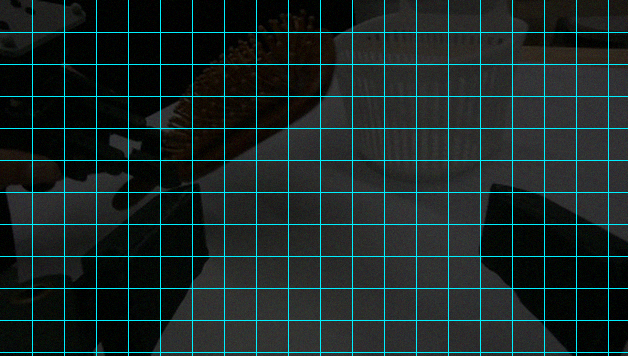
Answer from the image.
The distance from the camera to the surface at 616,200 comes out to 7.6 inches.
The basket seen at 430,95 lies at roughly 7.9 inches from the camera.
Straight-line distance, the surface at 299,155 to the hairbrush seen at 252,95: 5.3 inches.
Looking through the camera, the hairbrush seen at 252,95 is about 7.5 inches away.
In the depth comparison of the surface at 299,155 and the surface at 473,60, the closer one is the surface at 473,60.
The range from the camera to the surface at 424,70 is 7.5 inches.
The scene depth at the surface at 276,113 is 7.0 inches.
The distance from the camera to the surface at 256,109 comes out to 7.3 inches.
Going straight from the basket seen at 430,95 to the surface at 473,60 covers 1.2 inches.
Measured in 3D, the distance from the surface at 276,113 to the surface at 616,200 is 8.3 inches.
